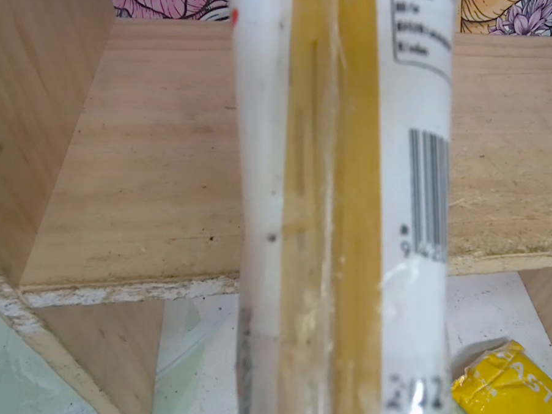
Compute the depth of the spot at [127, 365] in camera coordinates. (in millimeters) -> 296 millimetres
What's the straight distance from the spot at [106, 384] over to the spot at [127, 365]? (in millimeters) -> 38 millimetres
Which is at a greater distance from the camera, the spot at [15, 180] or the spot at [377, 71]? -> the spot at [15, 180]
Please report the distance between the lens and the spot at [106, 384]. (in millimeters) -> 258 millimetres
